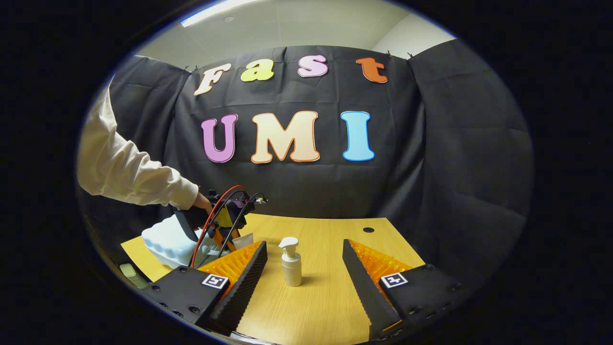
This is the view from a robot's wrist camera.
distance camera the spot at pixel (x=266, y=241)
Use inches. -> 22.4 inches
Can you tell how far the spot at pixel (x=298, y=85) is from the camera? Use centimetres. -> 79.4 centimetres
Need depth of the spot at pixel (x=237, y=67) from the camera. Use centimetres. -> 78.5 centimetres
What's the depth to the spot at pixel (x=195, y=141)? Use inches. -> 31.6 inches
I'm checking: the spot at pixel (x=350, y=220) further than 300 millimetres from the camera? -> yes
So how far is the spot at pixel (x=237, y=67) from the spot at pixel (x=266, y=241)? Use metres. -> 1.305 metres
